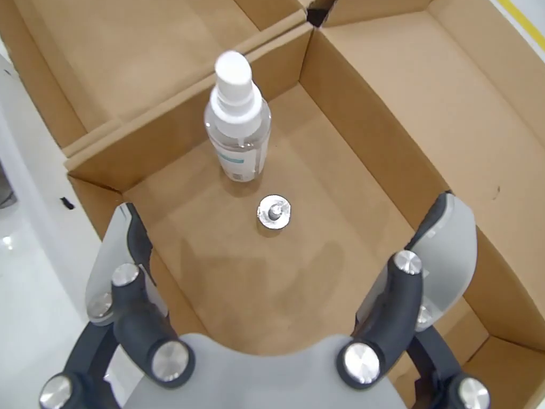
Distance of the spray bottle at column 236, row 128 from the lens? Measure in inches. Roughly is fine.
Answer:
about 5 inches
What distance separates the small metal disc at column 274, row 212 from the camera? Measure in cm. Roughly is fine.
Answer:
about 19 centimeters
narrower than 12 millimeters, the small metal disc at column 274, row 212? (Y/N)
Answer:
N
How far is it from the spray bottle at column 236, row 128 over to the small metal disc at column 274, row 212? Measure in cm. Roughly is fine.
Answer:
about 7 centimeters
